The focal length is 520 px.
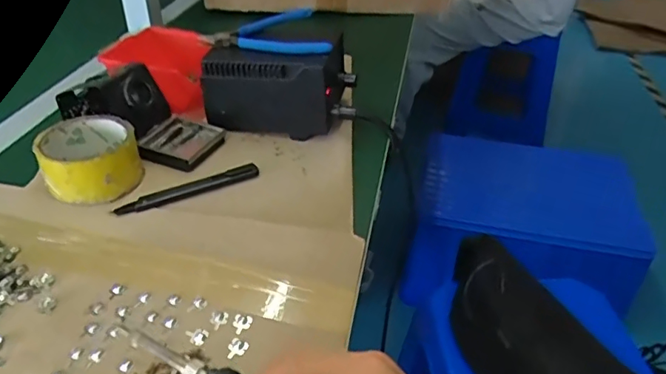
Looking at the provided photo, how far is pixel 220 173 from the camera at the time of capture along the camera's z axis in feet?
1.724

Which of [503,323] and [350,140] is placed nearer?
[350,140]

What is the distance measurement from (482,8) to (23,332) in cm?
161.8

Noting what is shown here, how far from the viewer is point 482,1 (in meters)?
1.668

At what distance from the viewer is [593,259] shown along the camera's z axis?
1203 mm

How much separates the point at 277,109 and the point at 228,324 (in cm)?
26.9

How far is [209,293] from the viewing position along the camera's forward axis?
400 millimetres

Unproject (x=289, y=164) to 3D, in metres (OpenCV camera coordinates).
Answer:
(-0.046, -0.024, 0.550)

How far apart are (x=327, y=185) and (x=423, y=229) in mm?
766

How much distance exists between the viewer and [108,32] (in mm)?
838

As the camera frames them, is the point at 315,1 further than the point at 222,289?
Yes

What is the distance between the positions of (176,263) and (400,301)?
1.029 metres

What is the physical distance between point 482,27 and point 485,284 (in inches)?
47.85

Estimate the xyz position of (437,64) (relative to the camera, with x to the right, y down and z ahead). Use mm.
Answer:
(353, -413, 1762)

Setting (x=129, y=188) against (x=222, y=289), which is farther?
(x=129, y=188)

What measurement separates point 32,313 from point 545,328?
0.555m

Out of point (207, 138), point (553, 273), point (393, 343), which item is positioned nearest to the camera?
point (207, 138)

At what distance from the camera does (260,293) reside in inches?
15.87

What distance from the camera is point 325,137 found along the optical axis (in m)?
0.582

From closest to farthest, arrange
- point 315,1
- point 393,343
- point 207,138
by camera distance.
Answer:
point 207,138, point 315,1, point 393,343

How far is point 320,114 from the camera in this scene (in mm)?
564

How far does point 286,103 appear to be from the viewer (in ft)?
1.860

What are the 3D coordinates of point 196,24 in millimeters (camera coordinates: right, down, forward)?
(-237, -282, 906)
